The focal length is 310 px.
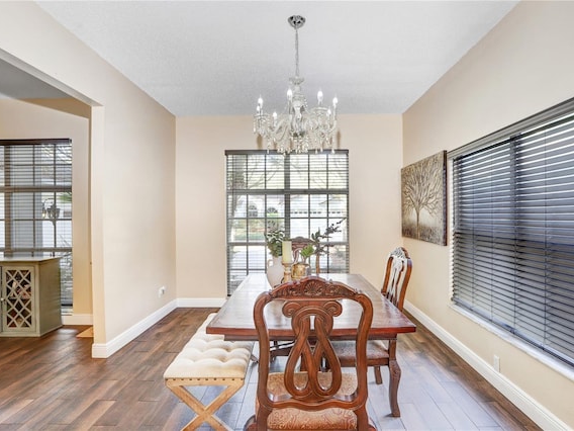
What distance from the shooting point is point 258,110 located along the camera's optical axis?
8.44ft

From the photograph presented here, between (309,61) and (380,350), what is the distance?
2.57 m

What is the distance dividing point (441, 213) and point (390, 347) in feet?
5.94

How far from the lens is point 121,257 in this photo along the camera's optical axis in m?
3.34

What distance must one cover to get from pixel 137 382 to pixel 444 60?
12.9 ft

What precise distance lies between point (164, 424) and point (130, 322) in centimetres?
172

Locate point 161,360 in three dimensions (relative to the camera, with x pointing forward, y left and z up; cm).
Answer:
(298, 118, -136)

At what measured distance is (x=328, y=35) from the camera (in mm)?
2561

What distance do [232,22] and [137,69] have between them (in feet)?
4.45

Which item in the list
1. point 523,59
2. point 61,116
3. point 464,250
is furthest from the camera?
point 61,116

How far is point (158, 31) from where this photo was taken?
101 inches

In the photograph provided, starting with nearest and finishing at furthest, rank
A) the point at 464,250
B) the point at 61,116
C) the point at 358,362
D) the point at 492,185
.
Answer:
1. the point at 358,362
2. the point at 492,185
3. the point at 464,250
4. the point at 61,116

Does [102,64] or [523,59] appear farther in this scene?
[102,64]

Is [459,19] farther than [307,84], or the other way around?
[307,84]

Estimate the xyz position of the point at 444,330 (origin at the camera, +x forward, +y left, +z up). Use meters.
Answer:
(3.23, -1.67, -1.21)

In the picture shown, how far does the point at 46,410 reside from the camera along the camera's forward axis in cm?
225

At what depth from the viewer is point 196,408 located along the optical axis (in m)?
1.81

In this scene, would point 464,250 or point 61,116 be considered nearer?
point 464,250

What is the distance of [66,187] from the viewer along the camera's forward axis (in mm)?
4028

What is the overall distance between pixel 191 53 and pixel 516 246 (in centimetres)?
314

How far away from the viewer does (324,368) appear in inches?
91.9

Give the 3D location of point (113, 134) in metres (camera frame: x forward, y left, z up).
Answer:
(3.22, 1.74, 0.82)

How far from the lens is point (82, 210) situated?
3957 mm
